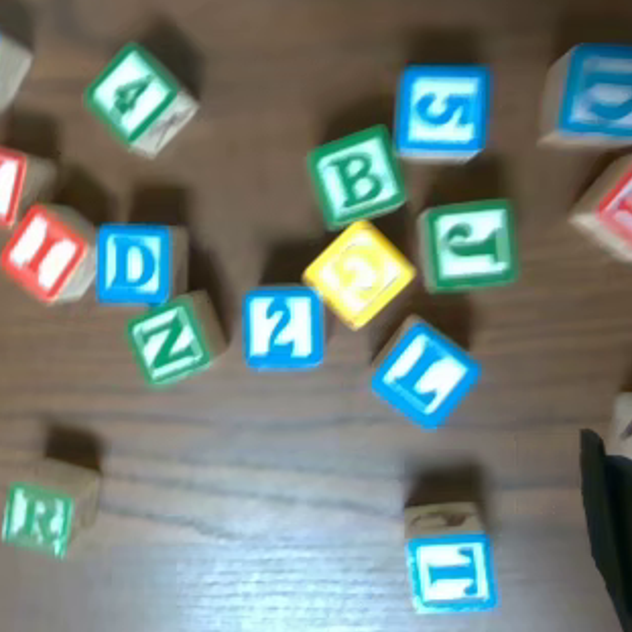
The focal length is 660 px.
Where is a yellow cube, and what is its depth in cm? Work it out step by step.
Pixel: (360, 271)
Edge pixels: (329, 304), (389, 244)
Apparent span = sqrt((389 - 329)^2 + (304 - 244)^2) = 85 px
Real span ≈ 3.2 cm
Distance = focal length * real span / apparent span = 660 * 3.2 / 85 = 24.8 cm
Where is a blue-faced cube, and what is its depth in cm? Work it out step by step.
Pixel: (441, 100)
Edge pixels: (443, 66), (443, 159)
Apparent span = 159 - 66 = 93 px
Real span ≈ 3.3 cm
Distance = focal length * real span / apparent span = 660 * 3.3 / 93 = 23.4 cm
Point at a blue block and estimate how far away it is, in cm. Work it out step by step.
Pixel: (279, 307)
Edge pixels: (284, 287), (284, 368)
Apparent span = 368 - 287 = 81 px
Real span ≈ 3.2 cm
Distance = focal length * real span / apparent span = 660 * 3.2 / 81 = 26.1 cm
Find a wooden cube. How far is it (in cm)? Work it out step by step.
Pixel: (49, 515)
Edge pixels: (40, 550), (63, 461)
Apparent span = sqrt((63 - 40)^2 + (550 - 461)^2) = 92 px
Real span ≈ 3.9 cm
Distance = focal length * real span / apparent span = 660 * 3.9 / 92 = 28.0 cm
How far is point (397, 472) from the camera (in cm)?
28.1
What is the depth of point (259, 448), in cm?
29.2
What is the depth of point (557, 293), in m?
0.262
